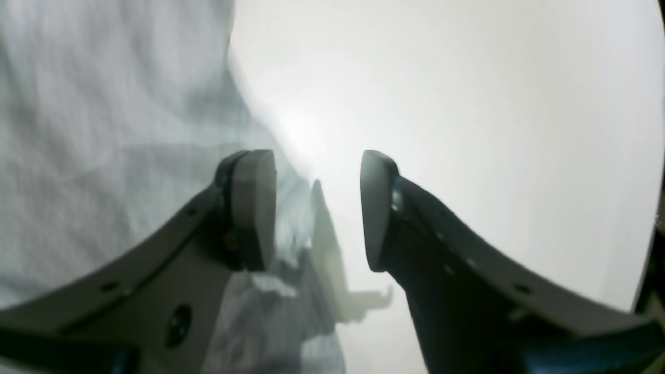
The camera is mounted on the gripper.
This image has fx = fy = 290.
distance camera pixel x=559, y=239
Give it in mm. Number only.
222
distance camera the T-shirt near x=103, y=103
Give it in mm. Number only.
164
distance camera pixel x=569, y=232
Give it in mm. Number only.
223
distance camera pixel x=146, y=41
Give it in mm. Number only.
167
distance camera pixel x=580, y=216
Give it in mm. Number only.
225
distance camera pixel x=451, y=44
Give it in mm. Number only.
201
